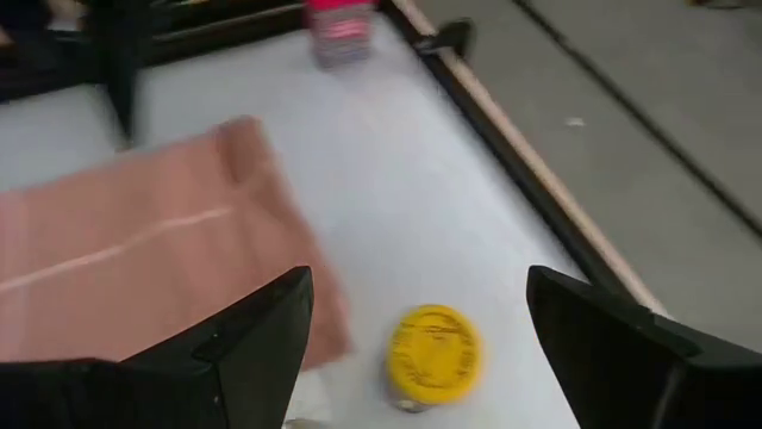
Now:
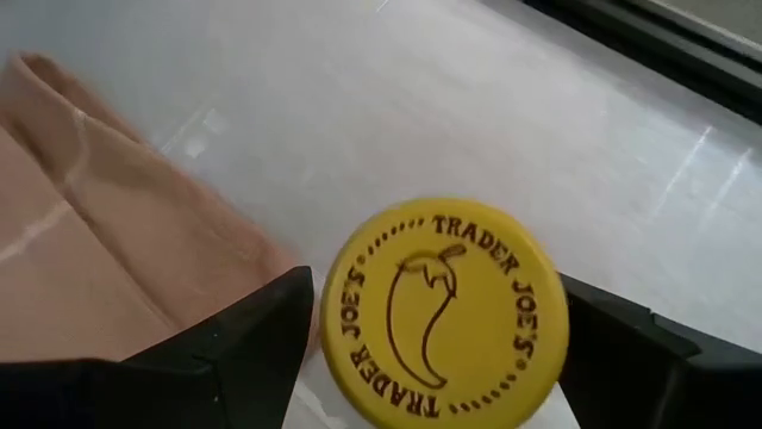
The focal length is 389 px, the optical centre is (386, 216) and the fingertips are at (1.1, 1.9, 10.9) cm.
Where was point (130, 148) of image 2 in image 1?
[284, 197]
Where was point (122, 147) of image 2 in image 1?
[280, 194]
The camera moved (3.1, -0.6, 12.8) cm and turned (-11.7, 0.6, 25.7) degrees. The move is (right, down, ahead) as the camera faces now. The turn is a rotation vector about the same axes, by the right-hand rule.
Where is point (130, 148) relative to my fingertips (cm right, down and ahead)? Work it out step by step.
Match in image 1: (284, 197)
Lens distortion: small
Corrected for the turn = (284, 197) rotated by (11.7, -0.6, -25.7) degrees = (262, 167)
Parallax in x = 262 - 130 = 132 px
Pixels from centre = 262 - 386 = -124 px
Depth = (focal length * move right - pixels from centre * move ahead) / parallax = (389 * 3.1 - (-124) * 12.8) / 132 = (1205.9 - (-1587.2)) / 132 = 2793.1 / 132 = 21.2 cm
Right of the camera ≈ -14.2 cm
Down from the camera ≈ -3.7 cm
From the fingertips = (right, down, depth) - fingertips = (-14.2, -3.7, 21.2) - (1.1, 1.9, 10.9) = (-15.3, -5.6, 10.3) cm
Between the fingers? no
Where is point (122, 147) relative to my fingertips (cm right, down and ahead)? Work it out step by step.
Match in image 1: (280, 194)
Lens distortion: small
Corrected for the turn = (280, 194) rotated by (11.7, -0.6, -25.7) degrees = (257, 166)
Parallax in x = 257 - 122 = 135 px
Pixels from centre = 257 - 386 = -129 px
Depth = (focal length * move right - pixels from centre * move ahead) / parallax = (389 * 3.1 - (-129) * 12.8) / 135 = (1205.9 - (-1651.2)) / 135 = 2857.1 / 135 = 21.2 cm
Right of the camera ≈ -14.6 cm
Down from the camera ≈ -3.8 cm
From the fingertips = (right, down, depth) - fingertips = (-14.6, -3.8, 21.2) - (1.1, 1.9, 10.9) = (-15.7, -5.7, 10.3) cm
Between the fingers? no
